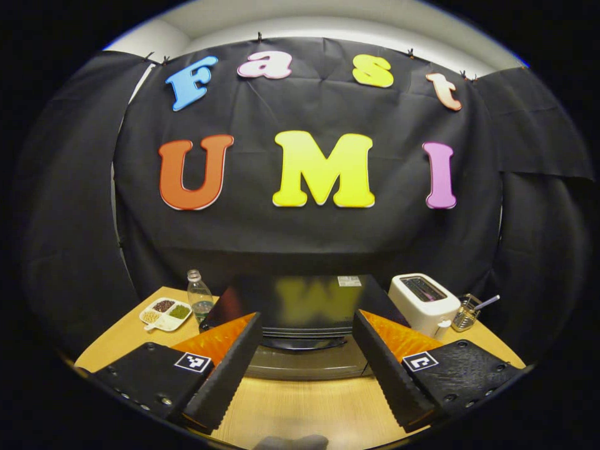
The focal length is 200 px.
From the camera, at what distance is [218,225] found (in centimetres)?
60.1

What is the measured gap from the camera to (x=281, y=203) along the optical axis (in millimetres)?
604

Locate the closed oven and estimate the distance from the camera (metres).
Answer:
(303, 312), 0.266 metres

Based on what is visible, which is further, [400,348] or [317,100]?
[317,100]

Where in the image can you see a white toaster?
(424, 295)

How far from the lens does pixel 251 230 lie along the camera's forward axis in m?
0.606

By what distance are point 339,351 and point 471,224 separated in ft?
2.374

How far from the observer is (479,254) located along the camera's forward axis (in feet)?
1.793

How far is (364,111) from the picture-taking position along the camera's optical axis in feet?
1.904

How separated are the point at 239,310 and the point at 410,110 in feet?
2.967

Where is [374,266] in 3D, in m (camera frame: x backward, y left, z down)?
(-0.625, -0.248, 0.158)

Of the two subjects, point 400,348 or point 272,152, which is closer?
point 400,348

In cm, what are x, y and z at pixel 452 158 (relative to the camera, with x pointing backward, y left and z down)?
(-56.3, -58.5, -30.1)

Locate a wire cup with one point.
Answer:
[465, 314]

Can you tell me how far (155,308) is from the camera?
41.5cm

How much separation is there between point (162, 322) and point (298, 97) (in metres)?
0.879

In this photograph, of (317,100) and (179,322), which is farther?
(317,100)

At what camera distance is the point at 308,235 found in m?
0.611

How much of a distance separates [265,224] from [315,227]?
0.505ft

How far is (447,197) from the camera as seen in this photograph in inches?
23.39
